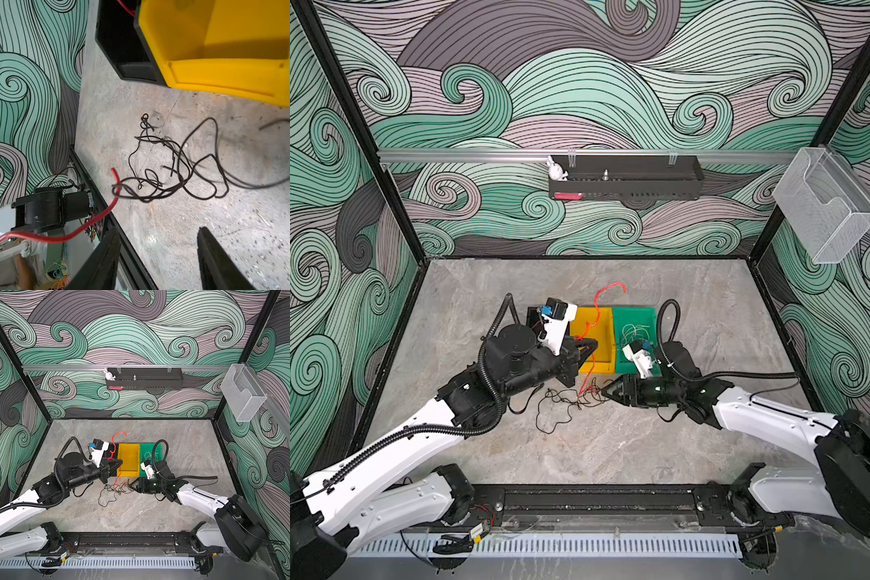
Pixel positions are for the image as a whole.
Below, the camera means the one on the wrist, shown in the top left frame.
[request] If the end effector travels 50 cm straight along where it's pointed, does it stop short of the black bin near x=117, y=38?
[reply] nope
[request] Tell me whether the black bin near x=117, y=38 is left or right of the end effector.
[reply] left
